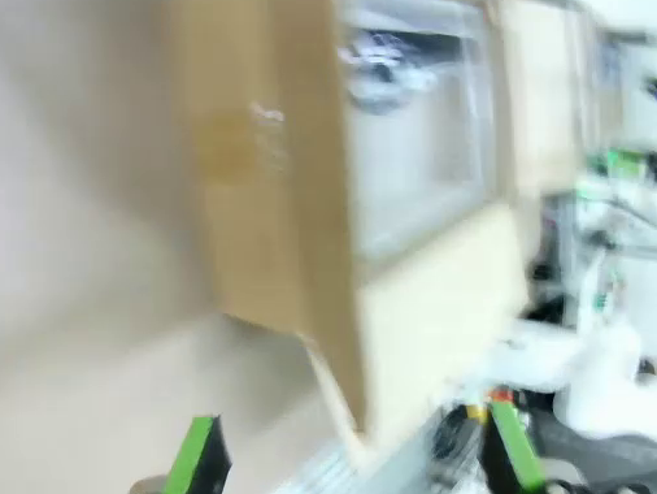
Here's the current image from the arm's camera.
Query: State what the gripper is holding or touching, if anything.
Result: The gripper does not appear to be holding anything between its fingers.
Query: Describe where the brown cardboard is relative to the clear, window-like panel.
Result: The brown cardboard is next to the clear panel, on its left side.
Query: What's the camera's distance to the box at (279, 194)?
Result: 11.3 in
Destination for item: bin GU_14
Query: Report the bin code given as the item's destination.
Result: The item's destination is bin GU_14.
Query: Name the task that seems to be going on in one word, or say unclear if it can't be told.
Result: Unclear
